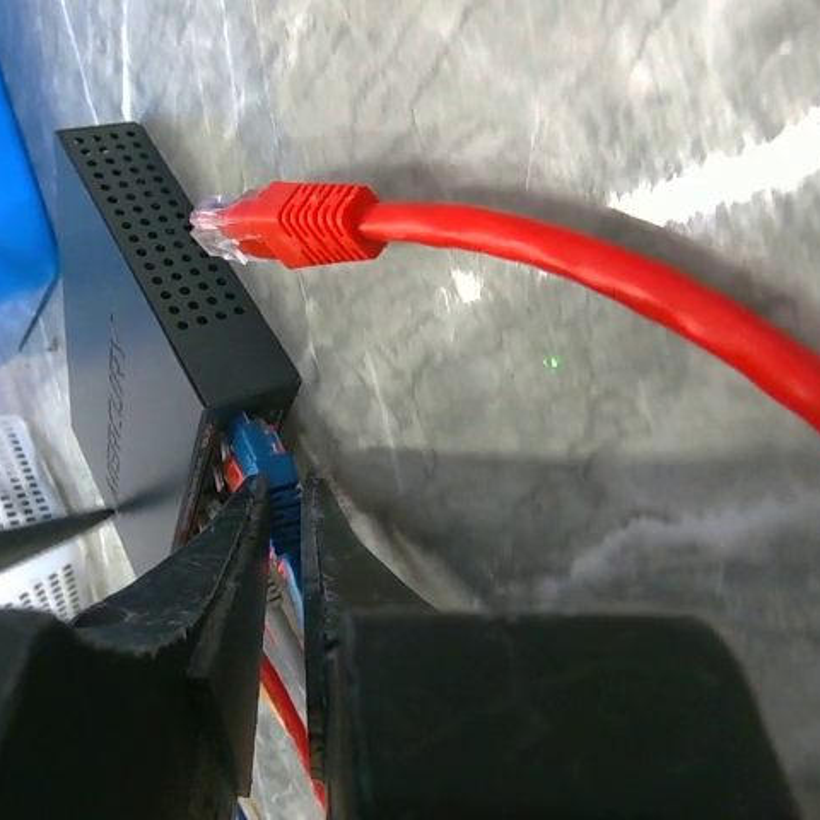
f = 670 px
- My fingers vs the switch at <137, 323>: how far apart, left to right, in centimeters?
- Should be 3.9 centimeters left.
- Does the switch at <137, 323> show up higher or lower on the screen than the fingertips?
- The switch at <137, 323> is higher in the 2D image.
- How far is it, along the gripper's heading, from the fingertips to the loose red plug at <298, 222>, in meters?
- It's 0.016 meters.
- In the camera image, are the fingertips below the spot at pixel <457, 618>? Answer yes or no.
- No.
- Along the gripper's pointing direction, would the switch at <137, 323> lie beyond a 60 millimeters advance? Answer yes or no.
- No.
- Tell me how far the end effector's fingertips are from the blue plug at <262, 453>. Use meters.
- The fingertips are 0.010 meters from the blue plug at <262, 453>.
